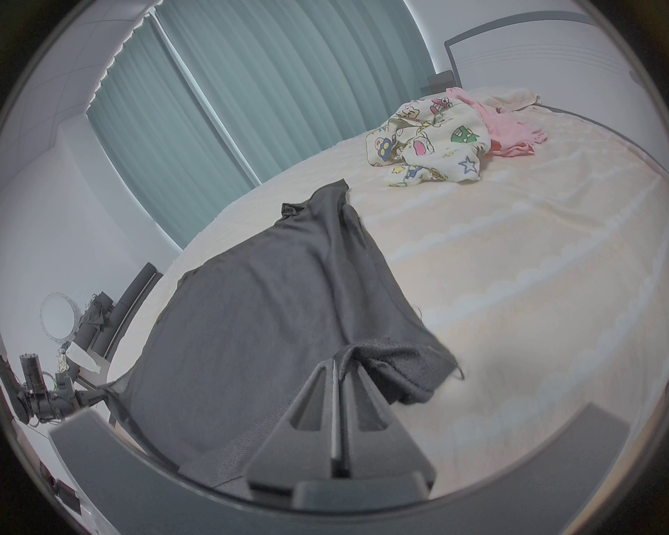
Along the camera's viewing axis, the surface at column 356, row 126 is 124 centimeters out.
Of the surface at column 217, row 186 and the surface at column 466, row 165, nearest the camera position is the surface at column 466, row 165.
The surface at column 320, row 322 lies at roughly 15 centimeters from the camera.
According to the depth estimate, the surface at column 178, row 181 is 145 centimeters from the camera.
